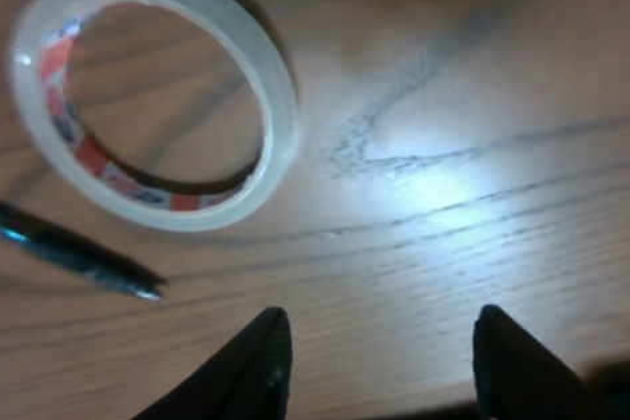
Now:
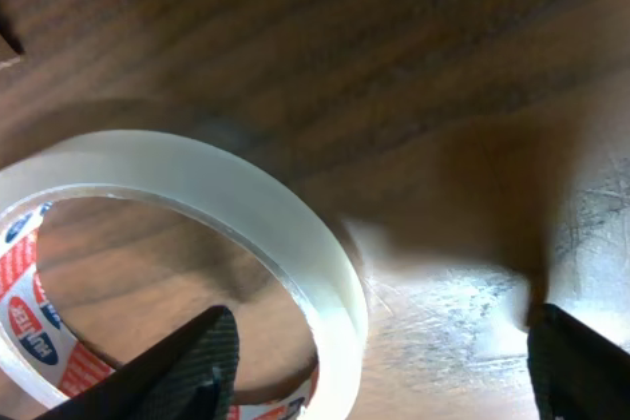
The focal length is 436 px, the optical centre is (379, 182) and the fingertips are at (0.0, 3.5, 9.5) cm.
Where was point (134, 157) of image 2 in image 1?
out of view
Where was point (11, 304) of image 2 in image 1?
[50, 89]
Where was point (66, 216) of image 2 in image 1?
[96, 28]
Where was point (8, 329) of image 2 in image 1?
[46, 106]
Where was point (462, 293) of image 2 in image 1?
[357, 108]
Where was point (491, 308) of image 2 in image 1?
[375, 120]
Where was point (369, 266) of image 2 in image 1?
[303, 88]
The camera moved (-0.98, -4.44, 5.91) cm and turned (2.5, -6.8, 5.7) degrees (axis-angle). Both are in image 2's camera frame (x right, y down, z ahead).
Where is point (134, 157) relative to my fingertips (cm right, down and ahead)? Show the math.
Match in image 1: out of view, so can't triangulate
Depth by eye ≈ 8.1 cm
Right of the camera = (x - centre x) * depth / focal length = (134 - 379) * 8.1 / 436 = -4.6 cm
Down from the camera = (y - centre y) * depth / focal length = (157 - 182) * 8.1 / 436 = -0.5 cm
Offset = (right, down, depth) - fingertips = (-4.6, -0.5, 8.1) - (0.0, 3.5, 9.5) = (-4.6, -4.0, -1.4) cm
Between the fingers? no
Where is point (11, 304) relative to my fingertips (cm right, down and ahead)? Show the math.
Match in image 1: (50, 89)
Lens distortion: small
Without the rotation = (50, 89) rotated by (-2.5, 6.8, -5.7) degrees = (121, 143)
Parallax in y = 143 - 304 = -161 px
Pixels from centre = 143 - 182 = -39 px
Depth = (focal length * move down - pixels from centre * move ahead) / parallax = (436 * (-4.44) - (-39) * 5.91) / (-161) = (-1935.84 - (-230.49)) / (-161) = -1705.35 / (-161) = 10.6 cm
Right of the camera ≈ -9.1 cm
Down from the camera ≈ 3.0 cm
Offset = (right, down, depth) - fingertips = (-9.1, 3.0, 10.6) - (0.0, 3.5, 9.5) = (-9.1, -0.5, 1.1) cm
Between the fingers? no
